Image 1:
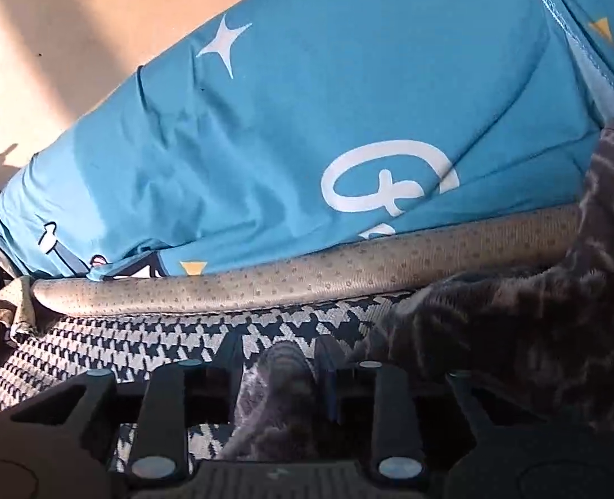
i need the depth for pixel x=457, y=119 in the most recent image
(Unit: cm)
19.2
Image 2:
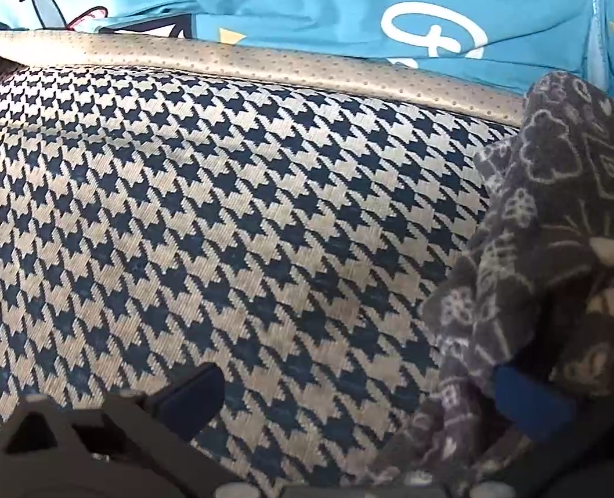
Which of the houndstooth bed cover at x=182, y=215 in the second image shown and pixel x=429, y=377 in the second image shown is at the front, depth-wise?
pixel x=429, y=377 in the second image shown
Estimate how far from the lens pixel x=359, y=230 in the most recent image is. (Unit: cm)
22.8
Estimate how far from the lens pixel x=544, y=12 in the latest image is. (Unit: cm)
25.0
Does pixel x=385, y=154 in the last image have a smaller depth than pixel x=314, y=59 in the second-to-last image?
No.
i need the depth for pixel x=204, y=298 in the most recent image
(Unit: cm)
20.8
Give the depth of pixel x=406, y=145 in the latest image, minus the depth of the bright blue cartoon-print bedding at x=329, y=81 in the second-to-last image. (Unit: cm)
4.9
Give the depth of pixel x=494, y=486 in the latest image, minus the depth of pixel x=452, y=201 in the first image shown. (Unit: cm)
-15.5
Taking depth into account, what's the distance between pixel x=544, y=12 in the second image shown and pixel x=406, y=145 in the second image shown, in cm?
15.6
